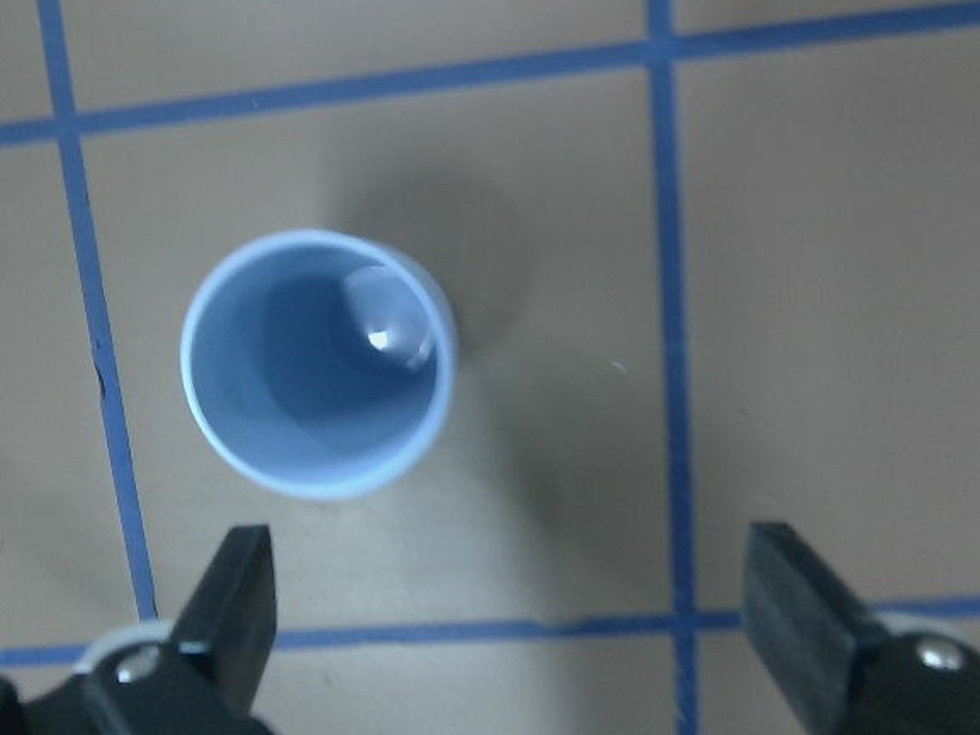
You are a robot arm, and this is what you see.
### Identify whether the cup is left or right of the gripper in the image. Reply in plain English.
Horizontally, the cup is offset from the gripper to the left.

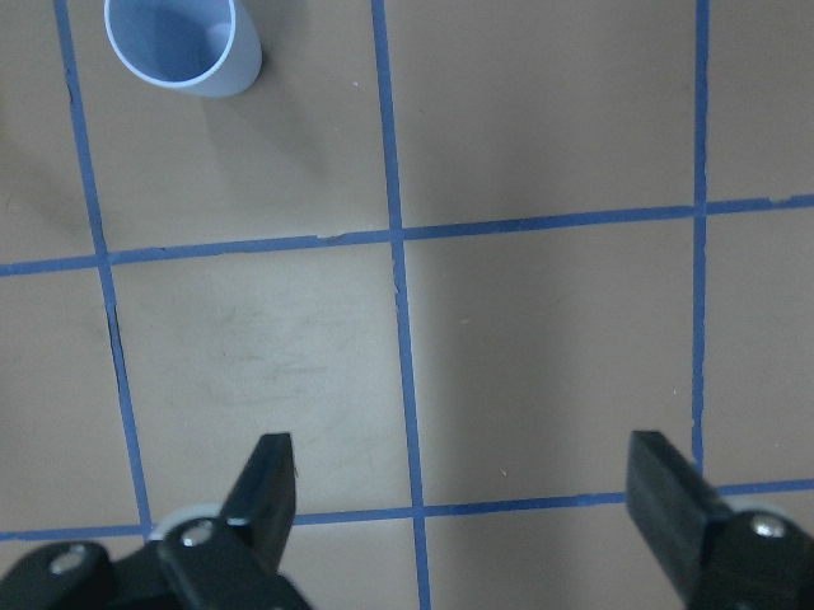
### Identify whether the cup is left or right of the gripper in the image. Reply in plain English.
Horizontally, the cup is offset from the gripper to the left.

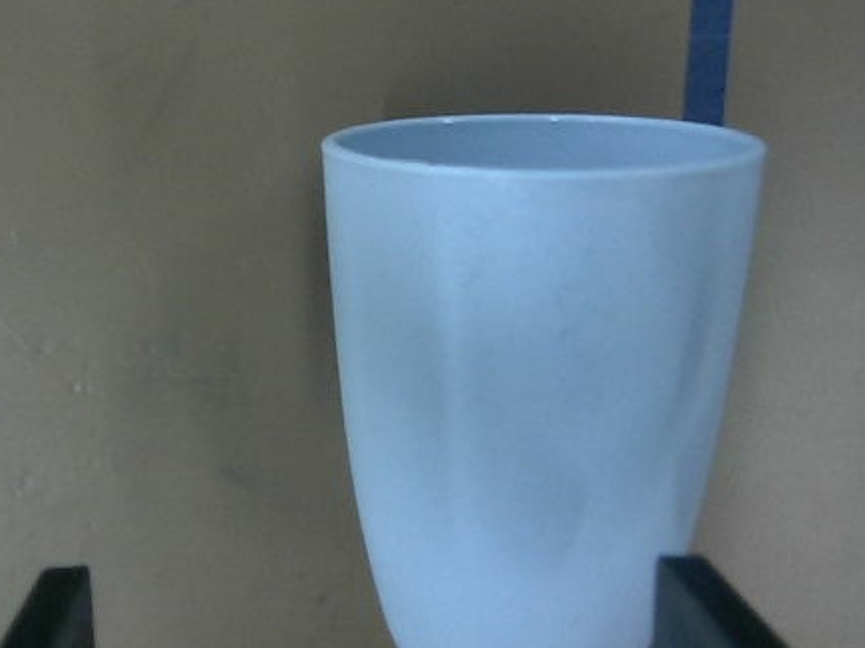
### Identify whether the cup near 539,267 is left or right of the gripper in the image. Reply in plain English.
Horizontally, the cup is offset from the gripper to the right.

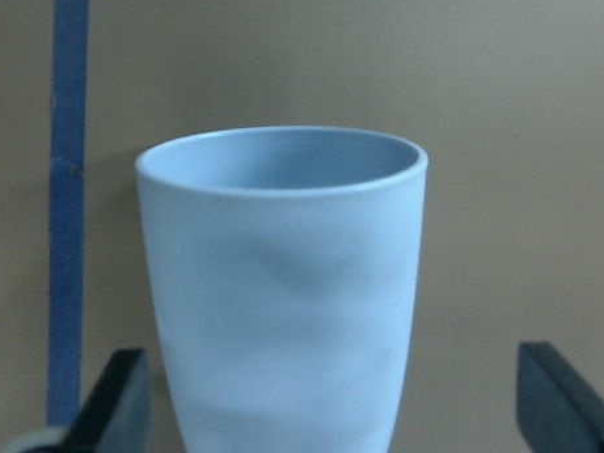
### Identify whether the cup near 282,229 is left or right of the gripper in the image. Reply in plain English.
Horizontally, the cup near 282,229 is offset from the gripper to the left.

